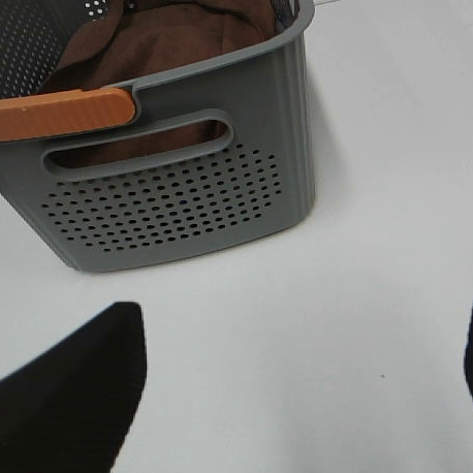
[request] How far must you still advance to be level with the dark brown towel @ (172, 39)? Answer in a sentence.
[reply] In the gripper's forward direction, the gap from the tips to the dark brown towel measures 36.7cm.
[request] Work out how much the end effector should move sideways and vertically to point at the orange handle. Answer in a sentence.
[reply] Centering the claw on the orange handle means moving it 13.7cm left and 1.7cm up.
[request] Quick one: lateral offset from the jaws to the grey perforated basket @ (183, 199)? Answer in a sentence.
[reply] The lateral move that lines the hand up with the grey perforated basket is 8.6cm left.
